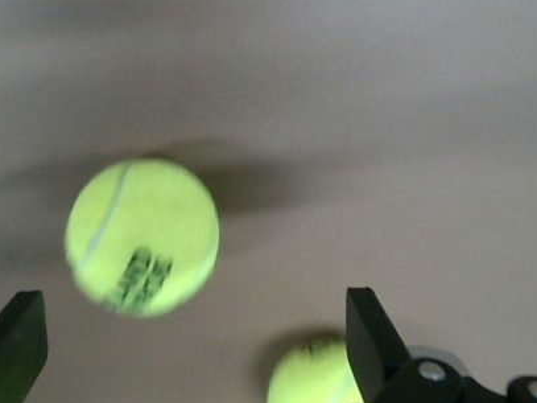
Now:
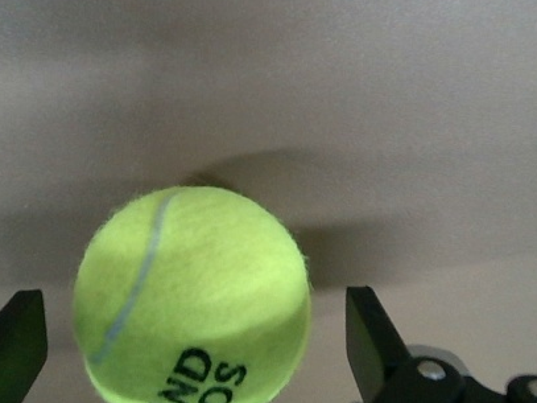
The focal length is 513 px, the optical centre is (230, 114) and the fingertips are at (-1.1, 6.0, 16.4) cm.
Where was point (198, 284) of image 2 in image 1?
[144, 216]
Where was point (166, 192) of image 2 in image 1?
[133, 160]
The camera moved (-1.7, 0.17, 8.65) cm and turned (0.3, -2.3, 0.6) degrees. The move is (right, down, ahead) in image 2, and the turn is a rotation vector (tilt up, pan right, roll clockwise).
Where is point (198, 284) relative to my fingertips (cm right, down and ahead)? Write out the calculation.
In image 1: (144, 216)
Lens distortion: small
With the camera's turn undone = (144, 216) rotated by (-0.3, 2.3, -0.6) degrees = (166, 219)
Disparity in y = 219 - 284 = -65 px
Pixels from centre = 219 - 114 = 105 px
Depth = (focal length × move down - pixels from centre × move ahead) / disparity = (513 × 0.17 - 105 × 8.65) / (-65) = (87.21 - 908.25) / (-65) = -821.04 / (-65) = 12.6 cm
Right of the camera = (x - centre x) × depth / focal length = (198 - 230) × 12.6 / 513 = -0.8 cm
Down from the camera = (y - centre y) × depth / focal length = (284 - 114) × 12.6 / 513 = 4.2 cm
From the fingertips = (right, down, depth) - fingertips = (-0.8, 4.2, 12.6) - (-1.1, 6.0, 16.4) = (0.3, -1.8, -3.8) cm
Between the fingers? no
